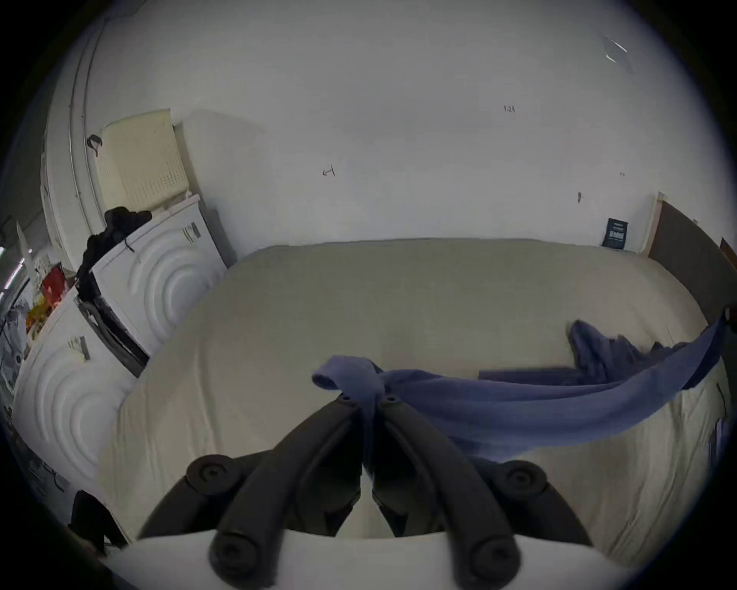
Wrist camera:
the surface at (302,380) depth value	34.5 cm
lens-to-surface at (264,423) distance	28.3 cm
depth to the surface at (389,235)	81.0 cm
the surface at (250,331) camera distance	46.2 cm
nearest to cam (the surface at (460,268)|the surface at (261,146))	The surface at (460,268)
the surface at (360,255) distance from lens	68.7 cm
